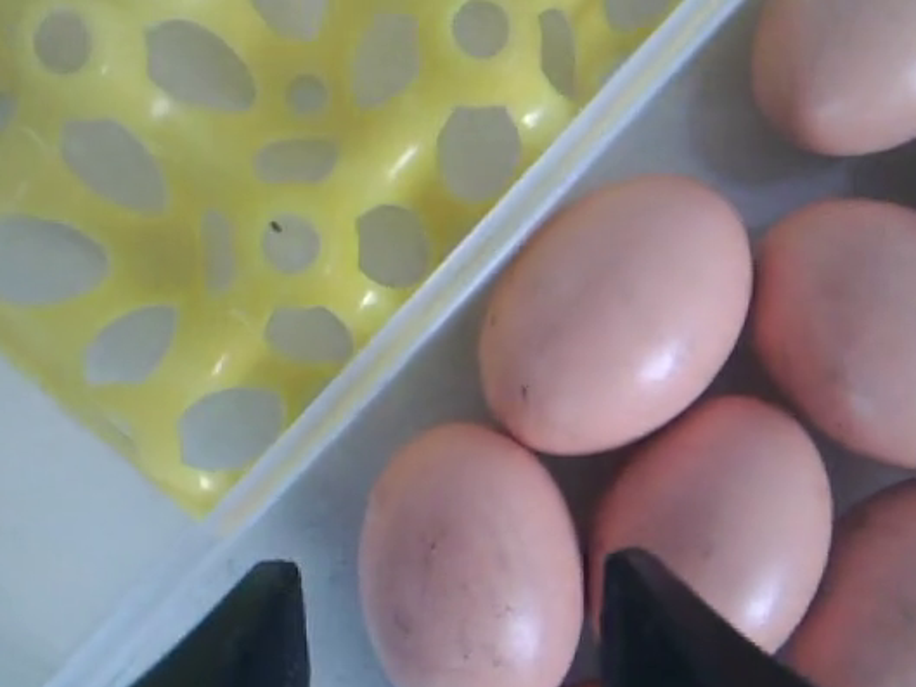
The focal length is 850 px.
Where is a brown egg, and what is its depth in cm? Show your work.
Pixel: (726, 497)
Edges: (603, 503), (830, 533)
Apparent size = sqrt((830 - 603)^2 + (533 - 503)^2) = 229 px
True size ≈ 4.0 cm
Depth = focal length * true size / apparent size = 850 * 4.0 / 229 = 14.8 cm
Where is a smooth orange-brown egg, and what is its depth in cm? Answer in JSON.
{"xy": [896, 639], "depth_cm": 15.2}
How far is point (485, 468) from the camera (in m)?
0.15
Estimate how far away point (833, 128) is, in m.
0.16
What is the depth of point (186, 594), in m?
0.20
